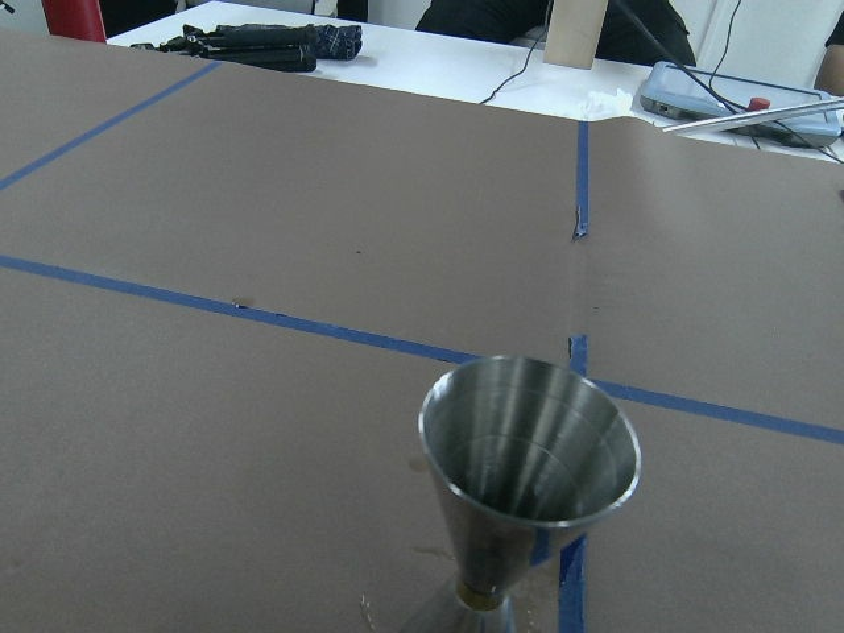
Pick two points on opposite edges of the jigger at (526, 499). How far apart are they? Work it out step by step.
Physical span ≈ 3.8 cm
Endpoints: (436, 493), (619, 507)
Span in the image = sqrt((619 - 436)^2 + (507 - 493)^2) = 184 px
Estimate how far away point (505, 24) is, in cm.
134.4
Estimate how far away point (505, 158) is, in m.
0.542
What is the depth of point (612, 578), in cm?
23.5
